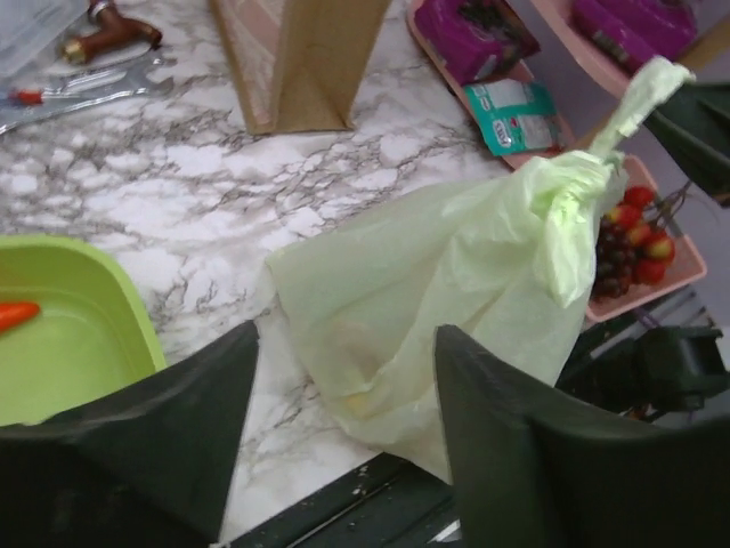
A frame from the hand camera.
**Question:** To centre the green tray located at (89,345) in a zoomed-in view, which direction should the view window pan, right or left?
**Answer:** Left.

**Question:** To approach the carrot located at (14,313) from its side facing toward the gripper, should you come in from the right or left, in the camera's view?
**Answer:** Right.

